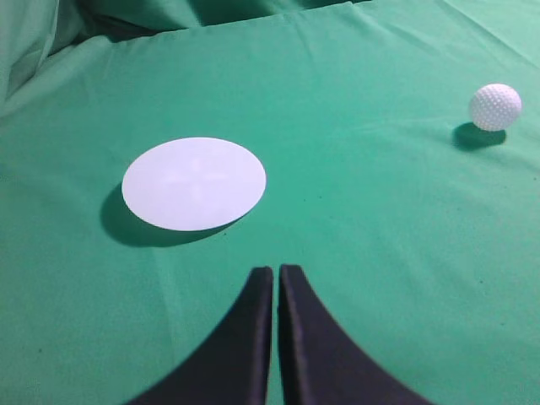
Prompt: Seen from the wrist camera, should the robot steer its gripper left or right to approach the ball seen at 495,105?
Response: right

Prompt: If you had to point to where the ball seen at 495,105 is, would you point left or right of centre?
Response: right

